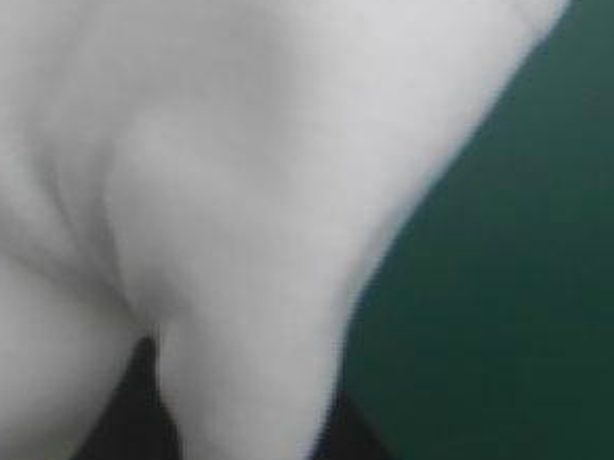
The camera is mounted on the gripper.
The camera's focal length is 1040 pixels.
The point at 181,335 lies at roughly eleven centimetres from the camera.
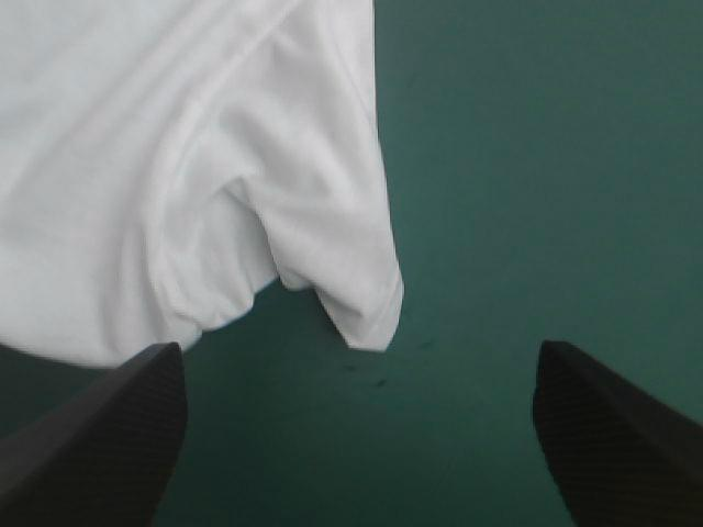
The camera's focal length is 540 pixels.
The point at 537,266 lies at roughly thirty-two centimetres from the camera.
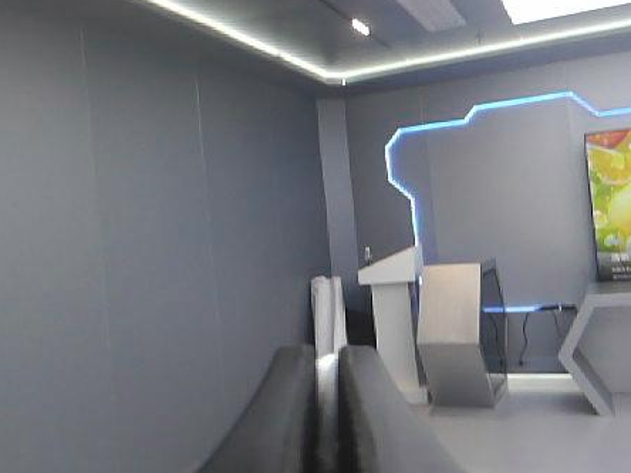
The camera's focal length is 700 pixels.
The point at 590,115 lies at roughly three hundred fifty-one centimetres from the camera.
